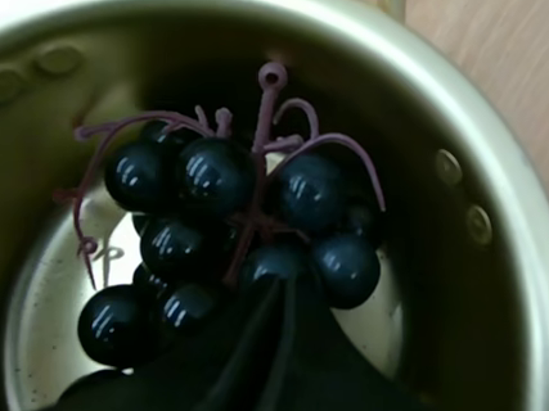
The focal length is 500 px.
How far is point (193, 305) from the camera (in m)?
0.122
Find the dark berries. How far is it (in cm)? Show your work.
Pixel: (217, 213)
Edge pixels: (176, 170), (254, 186)
Apparent size = √((254 - 176)² + (186 - 170)²) = 80 px
True size ≈ 2.0 cm
Distance = focal length · true size / apparent size = 500 · 2.0 / 80 = 12.5 cm
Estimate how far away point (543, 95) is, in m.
0.191
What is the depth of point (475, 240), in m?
0.117
